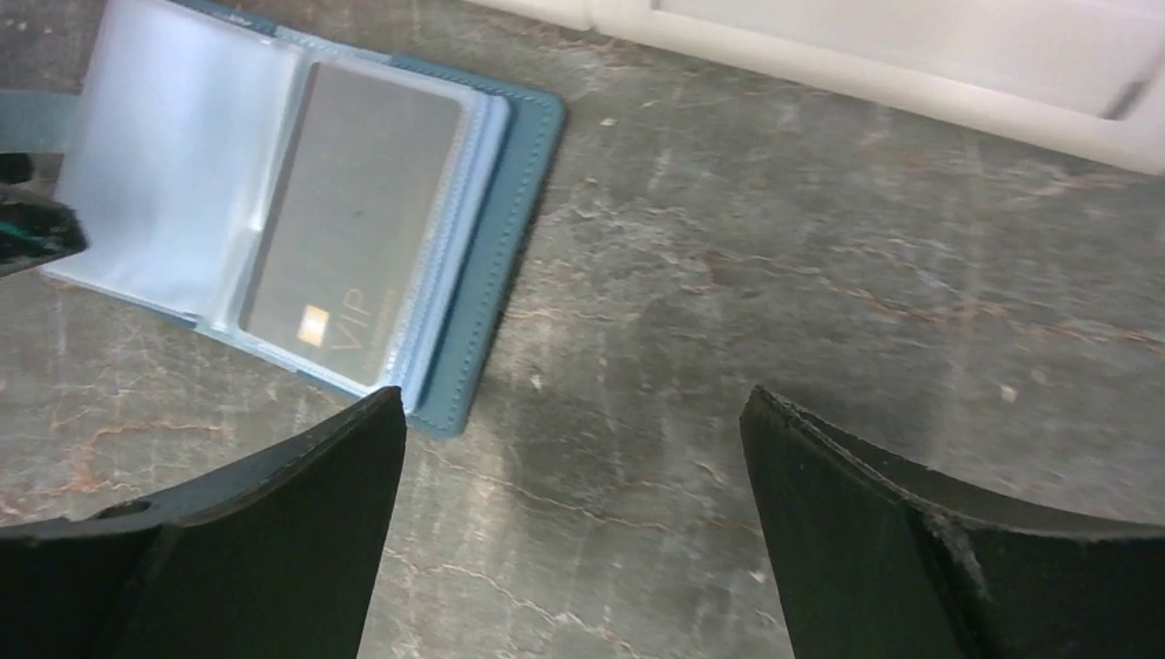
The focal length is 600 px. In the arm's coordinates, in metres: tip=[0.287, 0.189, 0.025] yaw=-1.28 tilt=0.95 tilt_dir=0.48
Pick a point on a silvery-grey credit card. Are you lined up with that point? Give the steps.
Silvery-grey credit card: pixel (378, 129)
Going straight down, the gripper lands at: (589, 393)
Error right in the image ≈ -0.060 m
Error up in the image ≈ 0.075 m
Image right, in the arm's axes = (cos(yaw), sin(yaw)) = (cos(-1.28), sin(-1.28)) = (0.287, -0.958)
Image up, in the arm's axes = (-sin(yaw), cos(yaw)) = (0.958, 0.287)
Move = error right * image right + error up * image up = -0.060 * (0.287, -0.958) + 0.075 * (0.958, 0.287) = (0.055, 0.079) m
Goal = tip + move = (0.287, 0.189) + (0.055, 0.079) = (0.342, 0.268) m
Distance to move = sqrt(0.055^2 + 0.079^2) = 0.096 m
Lined up (within 0.02 m)? 0.096 >= 0.02, so no
